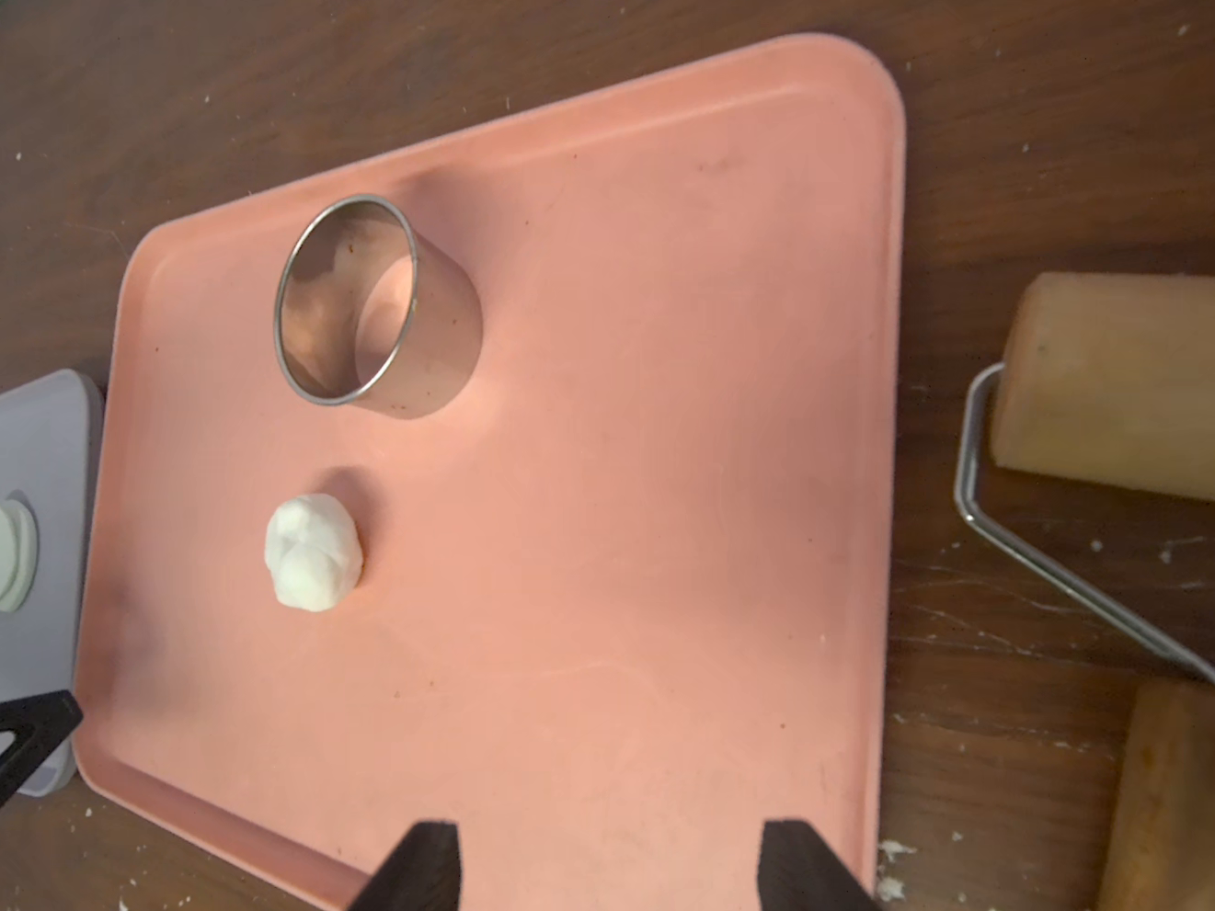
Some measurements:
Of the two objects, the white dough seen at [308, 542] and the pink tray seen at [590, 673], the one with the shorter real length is the white dough.
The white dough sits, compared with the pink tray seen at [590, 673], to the left in the photo.
